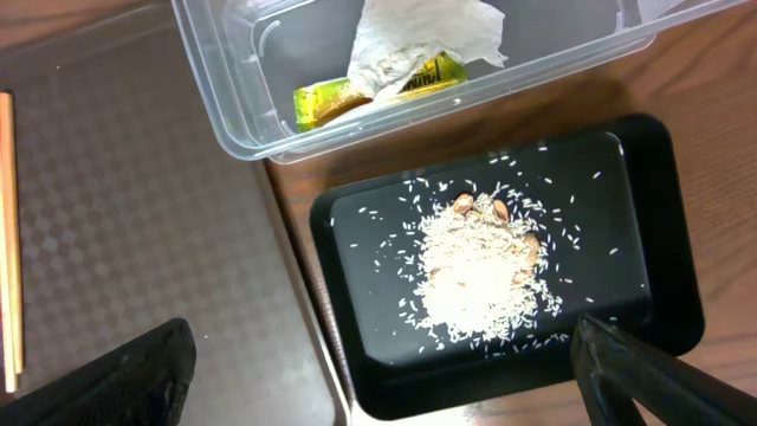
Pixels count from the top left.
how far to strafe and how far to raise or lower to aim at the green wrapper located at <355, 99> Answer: Left by 1.7 cm; up by 2.7 cm.
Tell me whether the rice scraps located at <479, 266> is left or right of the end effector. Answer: Right.
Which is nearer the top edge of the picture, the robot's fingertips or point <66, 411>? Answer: The robot's fingertips.
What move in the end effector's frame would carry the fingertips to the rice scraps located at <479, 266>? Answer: Right by 8.6 cm; down by 10.5 cm; forward by 20.3 cm.
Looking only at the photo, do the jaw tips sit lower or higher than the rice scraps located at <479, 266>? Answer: Lower.
